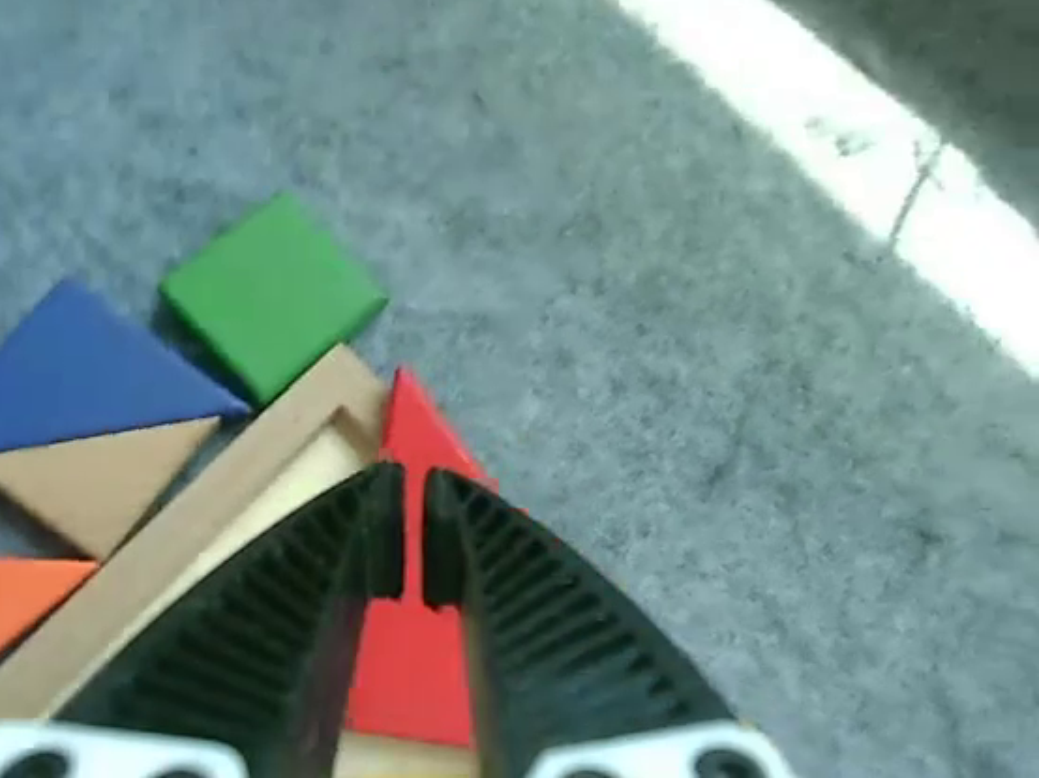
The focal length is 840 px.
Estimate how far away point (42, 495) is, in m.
0.161
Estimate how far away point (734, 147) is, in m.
0.215
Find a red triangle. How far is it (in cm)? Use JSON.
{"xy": [407, 685], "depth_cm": 15.8}
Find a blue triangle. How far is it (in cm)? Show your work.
Position in the image: (77, 370)
Edges: (50, 294), (74, 438)
Size in pixels = √((74 - 50)² + (438 - 294)²) = 146 px
Actual size ≈ 3.0 cm
Distance from the camera = focal length × actual size / size in pixels = 840 × 3.0 / 146 = 17.3 cm
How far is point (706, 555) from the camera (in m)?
0.182
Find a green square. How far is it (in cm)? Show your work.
Position in the image: (271, 295)
Edges: (211, 345), (337, 242)
Size in pixels = √((337 - 211)² + (345 - 242)²) = 163 px
Actual size ≈ 3.4 cm
Distance from the camera = focal length × actual size / size in pixels = 840 × 3.4 / 163 = 17.5 cm
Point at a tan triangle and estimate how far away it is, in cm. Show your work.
Position in the image: (90, 488)
Edges: (92, 437), (111, 551)
Size in pixels = √((111 - 92)² + (551 - 437)²) = 116 px
Actual size ≈ 2.2 cm
Distance from the camera = focal length × actual size / size in pixels = 840 × 2.2 / 116 = 15.9 cm
